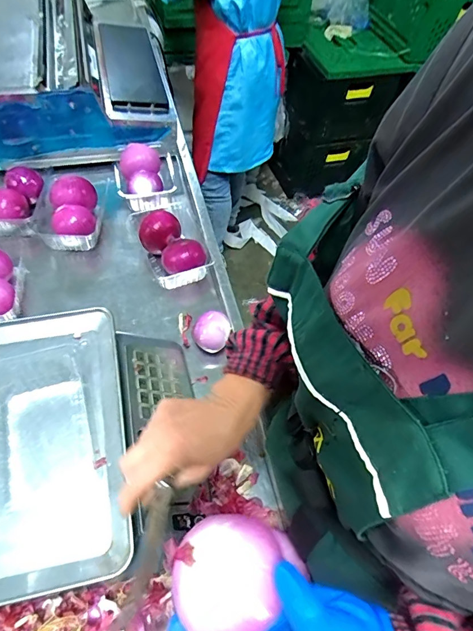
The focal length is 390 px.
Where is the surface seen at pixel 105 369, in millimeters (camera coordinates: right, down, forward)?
(-167, 69, 491)

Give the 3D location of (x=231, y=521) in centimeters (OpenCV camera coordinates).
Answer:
(-0.3, 13.4, 24.7)

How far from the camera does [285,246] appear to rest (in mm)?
322

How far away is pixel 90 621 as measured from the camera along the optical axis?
0.38 meters

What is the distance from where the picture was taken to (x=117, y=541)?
381mm

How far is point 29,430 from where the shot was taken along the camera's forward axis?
0.45 metres

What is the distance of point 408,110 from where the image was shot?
0.805ft

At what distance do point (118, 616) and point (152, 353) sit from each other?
315 mm

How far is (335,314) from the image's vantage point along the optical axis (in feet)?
0.85

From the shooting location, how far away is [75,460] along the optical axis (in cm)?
43.2

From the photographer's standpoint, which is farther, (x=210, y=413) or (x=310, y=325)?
(x=210, y=413)

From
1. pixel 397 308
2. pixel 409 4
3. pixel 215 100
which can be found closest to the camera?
pixel 397 308

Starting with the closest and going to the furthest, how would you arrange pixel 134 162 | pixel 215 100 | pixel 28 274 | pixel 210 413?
pixel 210 413 → pixel 28 274 → pixel 134 162 → pixel 215 100

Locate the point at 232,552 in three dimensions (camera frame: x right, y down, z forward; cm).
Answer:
(-0.3, 14.6, 23.5)

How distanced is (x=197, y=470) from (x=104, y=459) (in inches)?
5.50

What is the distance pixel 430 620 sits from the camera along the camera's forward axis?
0.26m

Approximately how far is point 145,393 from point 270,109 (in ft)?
3.81

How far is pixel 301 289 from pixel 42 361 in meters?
0.36

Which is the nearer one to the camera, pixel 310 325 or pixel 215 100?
pixel 310 325

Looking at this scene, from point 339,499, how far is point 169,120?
868 mm

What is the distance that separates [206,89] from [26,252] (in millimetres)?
866

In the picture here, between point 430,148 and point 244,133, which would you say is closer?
point 430,148

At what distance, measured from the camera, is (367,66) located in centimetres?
186.3
